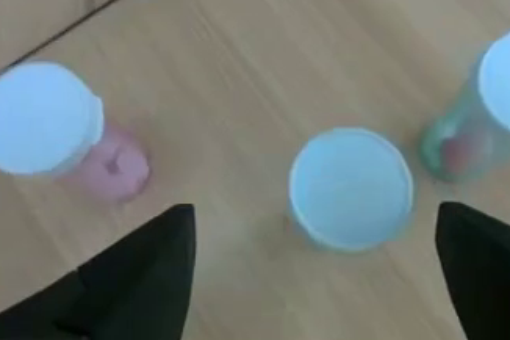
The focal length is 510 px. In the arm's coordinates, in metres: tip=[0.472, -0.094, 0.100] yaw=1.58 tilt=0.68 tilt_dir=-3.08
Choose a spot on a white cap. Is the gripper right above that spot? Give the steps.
White cap: at (38, 115)
Going straight down, the gripper lands at: (328, 227)
Error right in the picture ~ -0.063 m
Error up in the picture ~ 0.024 m
Picture right, in the arm's axes = (cos(yaw), sin(yaw)) = (cos(1.58), sin(1.58)) = (-0.009, 1.000)
Picture up, in the arm's axes = (-sin(yaw), cos(yaw)) = (-1.000, -0.009)
Move = error right * picture right + error up * picture up = -0.063 * (-0.009, 1.000) + 0.024 * (-1.000, -0.009) = (-0.023, -0.063) m
Target = tip + move = (0.472, -0.094) + (-0.023, -0.063) = (0.449, -0.157) m
Length of the move = sqrt((-0.023)**2 + (-0.063)**2) = 0.067 m
Lined up (within 0.02 m)? 0.067 >= 0.02, so no
